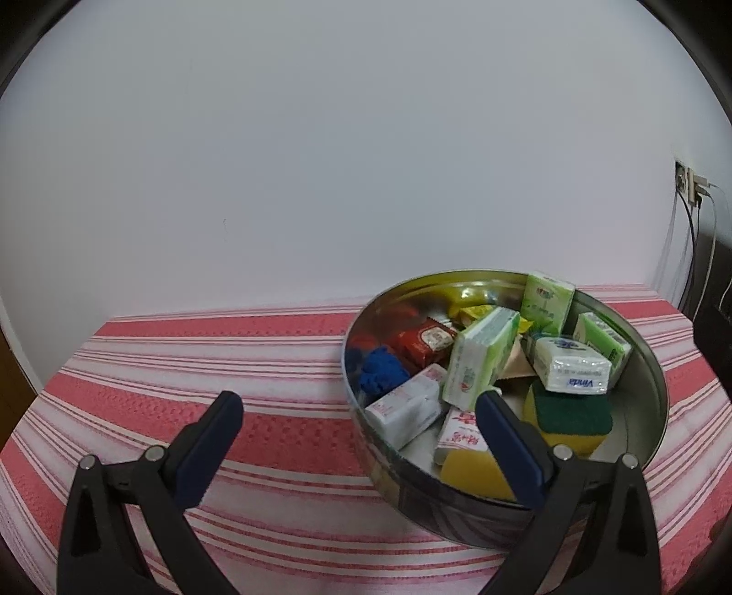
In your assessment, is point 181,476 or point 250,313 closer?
point 181,476

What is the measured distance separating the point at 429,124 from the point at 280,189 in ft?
0.70

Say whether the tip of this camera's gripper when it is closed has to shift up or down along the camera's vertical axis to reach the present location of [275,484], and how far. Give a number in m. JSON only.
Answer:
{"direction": "down", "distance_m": 0.095}

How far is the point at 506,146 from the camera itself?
0.29m

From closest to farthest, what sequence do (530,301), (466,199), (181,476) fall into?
(181,476) → (530,301) → (466,199)

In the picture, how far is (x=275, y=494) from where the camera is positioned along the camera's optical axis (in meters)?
0.17

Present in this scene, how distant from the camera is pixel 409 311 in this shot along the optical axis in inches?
10.57

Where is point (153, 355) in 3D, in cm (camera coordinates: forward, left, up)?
(33.8, 31.0, -6.0)

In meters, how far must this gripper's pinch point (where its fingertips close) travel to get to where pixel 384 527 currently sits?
0.11

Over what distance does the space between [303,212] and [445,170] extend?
7.69 inches

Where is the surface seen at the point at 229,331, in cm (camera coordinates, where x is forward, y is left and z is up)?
(37.7, 18.8, -2.3)

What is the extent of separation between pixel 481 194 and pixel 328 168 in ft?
0.67

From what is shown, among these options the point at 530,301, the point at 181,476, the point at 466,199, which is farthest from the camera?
the point at 466,199

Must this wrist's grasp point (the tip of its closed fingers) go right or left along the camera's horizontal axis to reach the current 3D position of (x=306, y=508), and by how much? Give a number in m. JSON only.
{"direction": "left", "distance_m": 0.038}

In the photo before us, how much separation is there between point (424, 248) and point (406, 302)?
0.14 meters

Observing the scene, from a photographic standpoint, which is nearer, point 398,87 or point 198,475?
point 198,475

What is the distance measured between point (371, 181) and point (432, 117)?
0.386 feet

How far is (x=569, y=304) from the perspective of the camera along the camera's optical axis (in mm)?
215

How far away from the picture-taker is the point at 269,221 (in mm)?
370

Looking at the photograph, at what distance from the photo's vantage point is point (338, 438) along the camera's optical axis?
217mm

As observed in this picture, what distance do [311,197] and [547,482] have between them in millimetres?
374

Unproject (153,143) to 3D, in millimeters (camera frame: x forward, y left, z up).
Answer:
(302, 334, 278)

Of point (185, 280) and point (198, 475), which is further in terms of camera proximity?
point (185, 280)

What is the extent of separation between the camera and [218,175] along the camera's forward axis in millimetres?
336

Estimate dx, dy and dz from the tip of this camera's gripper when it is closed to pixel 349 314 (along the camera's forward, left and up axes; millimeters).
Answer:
(251, 14, 36)

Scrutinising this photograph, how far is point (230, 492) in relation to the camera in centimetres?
17.0

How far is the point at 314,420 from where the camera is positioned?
0.24 m
